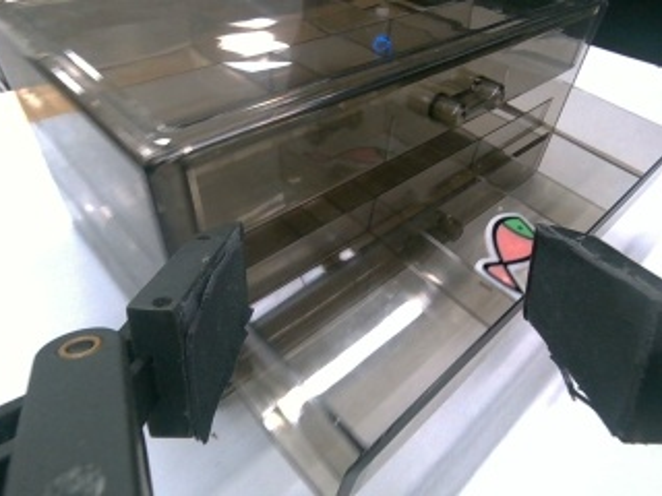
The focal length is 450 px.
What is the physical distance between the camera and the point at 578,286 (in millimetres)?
82

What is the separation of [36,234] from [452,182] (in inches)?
8.02

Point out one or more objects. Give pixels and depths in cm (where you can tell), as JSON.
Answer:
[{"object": "box", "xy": [245, 83]}, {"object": "pulled-out drawer", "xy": [400, 342], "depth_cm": 18.8}]

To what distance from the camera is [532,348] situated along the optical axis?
191 millimetres

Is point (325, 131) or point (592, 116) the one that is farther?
point (592, 116)

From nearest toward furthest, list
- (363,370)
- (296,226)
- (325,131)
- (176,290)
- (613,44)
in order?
1. (176,290)
2. (325,131)
3. (296,226)
4. (363,370)
5. (613,44)

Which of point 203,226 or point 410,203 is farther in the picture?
point 410,203

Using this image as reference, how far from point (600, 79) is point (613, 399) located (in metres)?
0.441

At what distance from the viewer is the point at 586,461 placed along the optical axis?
0.156 metres

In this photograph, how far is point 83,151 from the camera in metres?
0.128

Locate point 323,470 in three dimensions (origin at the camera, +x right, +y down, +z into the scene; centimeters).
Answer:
(-0.2, 5.5, 11.0)

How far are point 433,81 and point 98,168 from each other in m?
0.106

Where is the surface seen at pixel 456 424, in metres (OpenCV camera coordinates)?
(0.046, 0.065, 0.164)

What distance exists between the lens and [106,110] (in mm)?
108

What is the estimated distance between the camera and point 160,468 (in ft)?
0.488

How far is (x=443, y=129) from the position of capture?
167 millimetres

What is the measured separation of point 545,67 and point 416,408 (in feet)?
0.585

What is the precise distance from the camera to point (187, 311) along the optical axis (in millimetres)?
69
